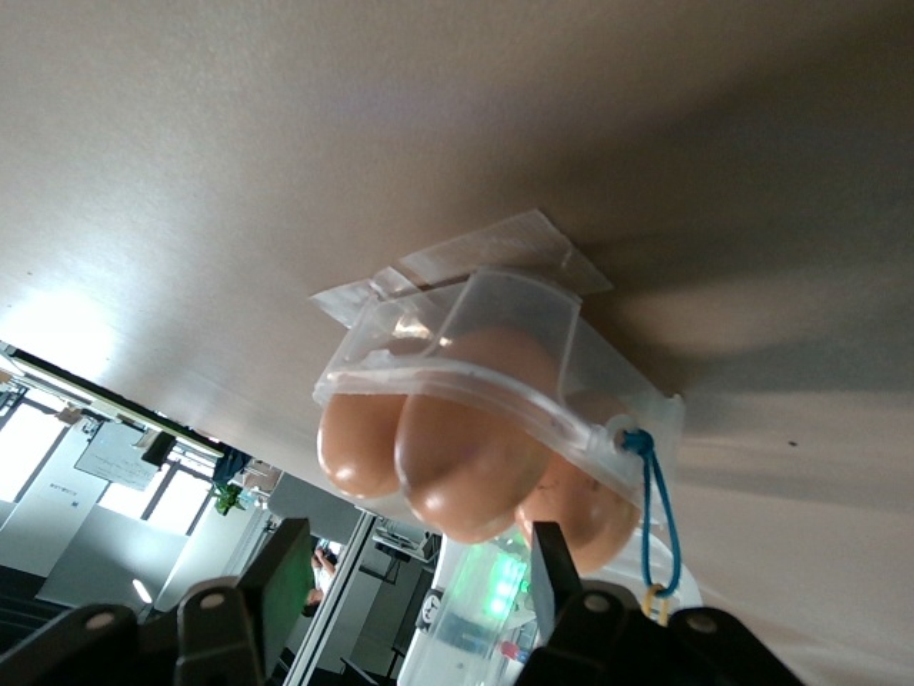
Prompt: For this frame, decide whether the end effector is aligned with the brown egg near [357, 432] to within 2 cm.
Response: No

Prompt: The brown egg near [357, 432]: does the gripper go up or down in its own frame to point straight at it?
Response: Move the gripper up.

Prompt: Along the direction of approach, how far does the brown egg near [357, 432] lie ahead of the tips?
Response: Estimated 0.006 m.

